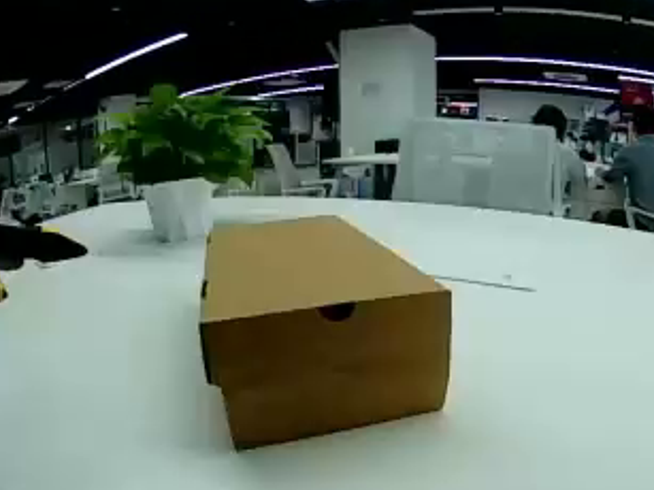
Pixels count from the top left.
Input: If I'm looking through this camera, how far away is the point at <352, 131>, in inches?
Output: It's about 205.3 in away.
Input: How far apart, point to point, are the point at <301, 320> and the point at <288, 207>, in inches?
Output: approx 37.3 in
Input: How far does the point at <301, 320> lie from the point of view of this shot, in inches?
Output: Estimated at 10.4 in.
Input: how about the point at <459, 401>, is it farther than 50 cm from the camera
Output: no
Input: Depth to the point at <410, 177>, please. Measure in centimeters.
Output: That's 137.0 cm.
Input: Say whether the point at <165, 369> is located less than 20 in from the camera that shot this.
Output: yes
